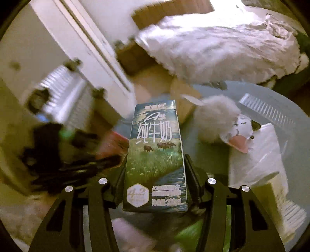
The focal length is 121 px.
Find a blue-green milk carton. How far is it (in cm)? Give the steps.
Position in the image: (154, 155)
Edges: (127, 156), (183, 156)
Span in pixels = 183 - 127 = 56 px
Physical span ≈ 5.2 cm
Distance from the camera = focal length × physical span / span in pixels = 121 × 5.2 / 56 = 11.2 cm
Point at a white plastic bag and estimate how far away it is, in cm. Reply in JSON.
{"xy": [258, 155], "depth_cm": 10.6}
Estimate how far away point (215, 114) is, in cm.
13.8
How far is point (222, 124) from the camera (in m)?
0.13
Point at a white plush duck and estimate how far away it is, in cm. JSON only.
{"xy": [223, 126], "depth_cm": 13.0}
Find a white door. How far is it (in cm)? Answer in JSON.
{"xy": [93, 48], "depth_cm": 90.3}
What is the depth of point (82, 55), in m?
0.67
